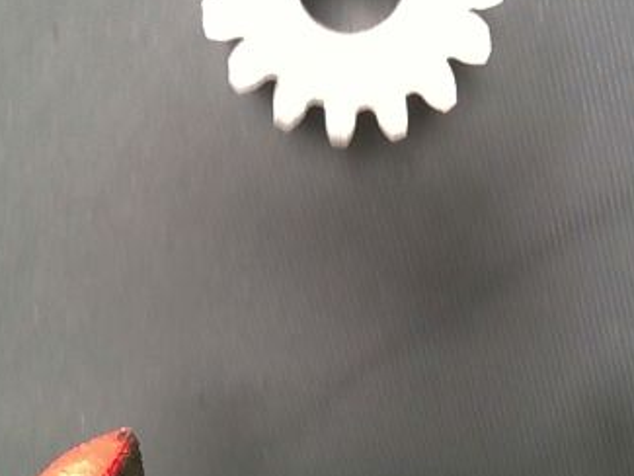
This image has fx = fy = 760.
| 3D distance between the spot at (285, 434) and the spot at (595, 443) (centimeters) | 6 |
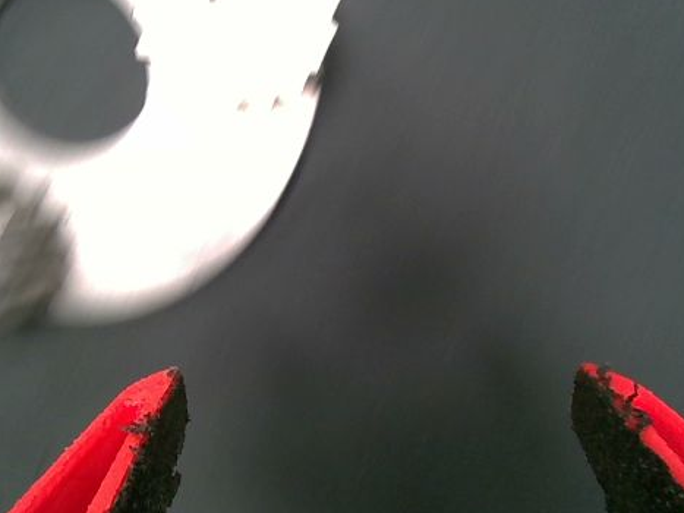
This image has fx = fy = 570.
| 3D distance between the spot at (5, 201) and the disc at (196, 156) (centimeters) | 5 |
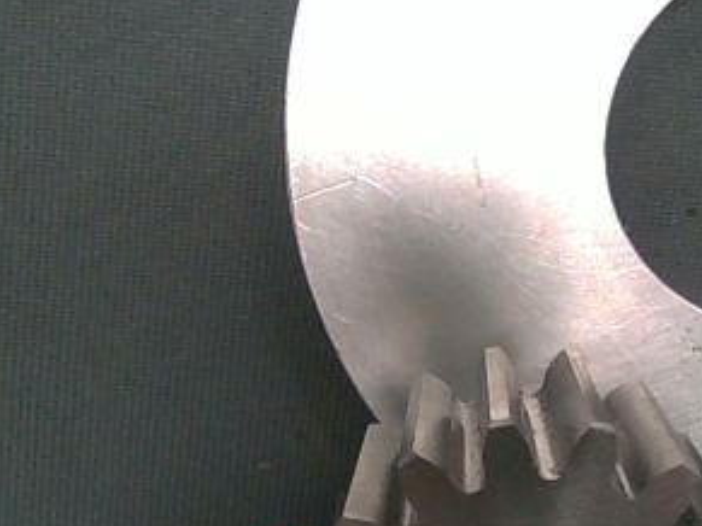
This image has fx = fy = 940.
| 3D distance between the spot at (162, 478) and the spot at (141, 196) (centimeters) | 4 |
